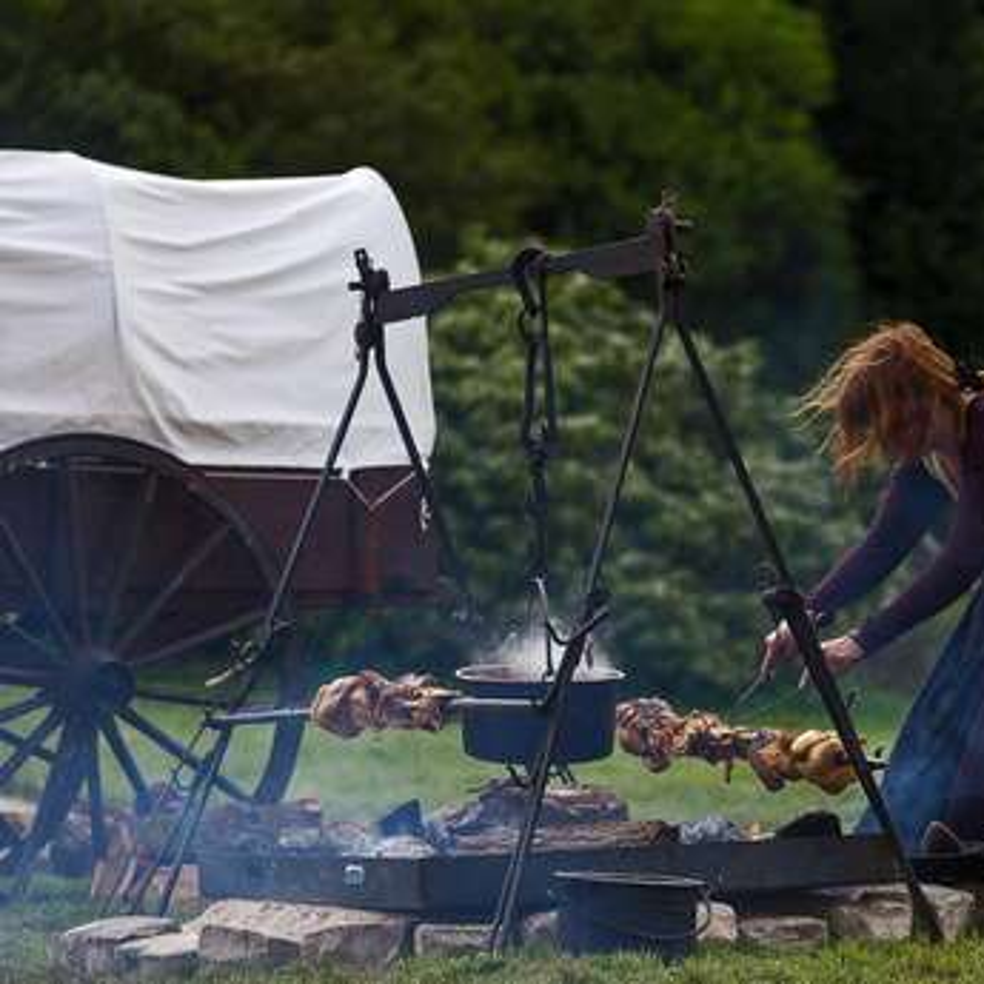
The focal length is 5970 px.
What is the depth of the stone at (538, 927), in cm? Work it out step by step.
Edge pixels: (519, 930), (558, 929)
Actual size ~ 8.9 cm
Size in pixels = sqrt((558 - 519)**2 + (930 - 929)**2) = 39 px
Depth = focal length * actual size / size in pixels = 5970 * 8.9 / 39 = 1362.4 cm
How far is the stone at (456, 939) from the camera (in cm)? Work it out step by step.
Edge pixels: (412, 939), (490, 939)
Actual size ~ 17.7 cm
Size in pixels = 490 - 412 = 78 px
Depth = focal length * actual size / size in pixels = 5970 * 17.7 / 78 = 1354.7 cm
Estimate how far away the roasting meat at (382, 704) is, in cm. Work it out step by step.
Edge pixels: (309, 705), (455, 695)
Actual size ~ 35.4 cm
Size in pixels = sqrt((455 - 309)**2 + (705 - 695)**2) = 146 px
Depth = focal length * actual size / size in pixels = 5970 * 35.4 / 146 = 1447.5 cm
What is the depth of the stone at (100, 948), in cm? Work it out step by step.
Edge pixels: (55, 962), (178, 924)
Actual size ~ 29.3 cm
Size in pixels = sqrt((178 - 55)**2 + (962 - 924)**2) = 129 px
Depth = focal length * actual size / size in pixels = 5970 * 29.3 / 129 = 1356.0 cm
